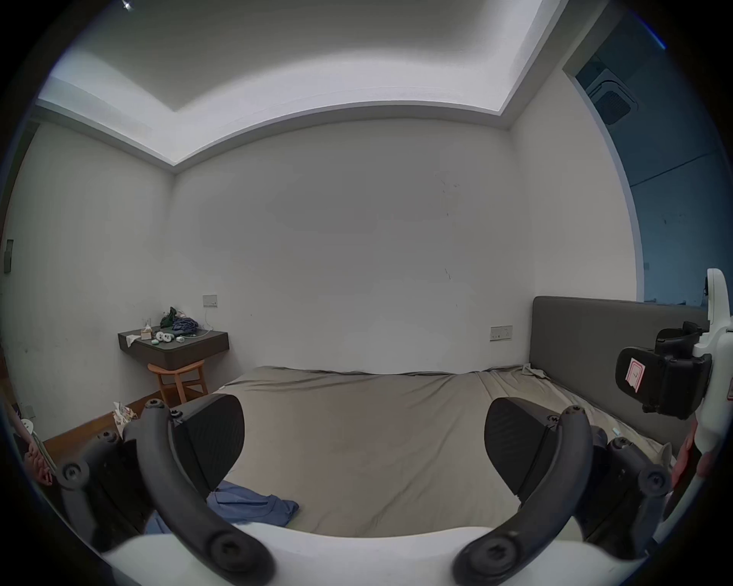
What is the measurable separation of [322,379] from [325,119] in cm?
187.1

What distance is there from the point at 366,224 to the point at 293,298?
0.688 metres

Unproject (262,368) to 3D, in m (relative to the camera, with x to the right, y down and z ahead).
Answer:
(-0.752, 0.540, 1.396)

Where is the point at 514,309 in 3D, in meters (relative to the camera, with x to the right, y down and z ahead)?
(1.011, 0.104, 1.273)

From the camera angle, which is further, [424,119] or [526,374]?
[424,119]

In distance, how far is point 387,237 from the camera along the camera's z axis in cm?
133.7

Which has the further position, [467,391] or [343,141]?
[343,141]

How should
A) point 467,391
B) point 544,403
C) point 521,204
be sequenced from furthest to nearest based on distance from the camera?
point 521,204 → point 467,391 → point 544,403

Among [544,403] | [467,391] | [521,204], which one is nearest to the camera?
[544,403]

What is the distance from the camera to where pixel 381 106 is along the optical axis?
1.175 m

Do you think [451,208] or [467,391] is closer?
[467,391]

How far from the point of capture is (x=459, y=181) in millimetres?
1279

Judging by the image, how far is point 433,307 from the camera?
1.326m

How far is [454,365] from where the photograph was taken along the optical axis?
1.324m

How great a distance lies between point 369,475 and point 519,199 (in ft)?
5.979

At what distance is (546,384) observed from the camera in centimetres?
91.3

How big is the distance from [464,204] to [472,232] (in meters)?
0.204

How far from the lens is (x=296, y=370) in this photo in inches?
55.92

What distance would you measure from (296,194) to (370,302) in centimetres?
91.5

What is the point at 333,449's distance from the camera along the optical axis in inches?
25.34

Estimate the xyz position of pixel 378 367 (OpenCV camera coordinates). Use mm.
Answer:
(76, 480, 1371)

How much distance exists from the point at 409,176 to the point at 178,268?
2122 millimetres

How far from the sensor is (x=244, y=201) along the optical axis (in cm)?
142.2
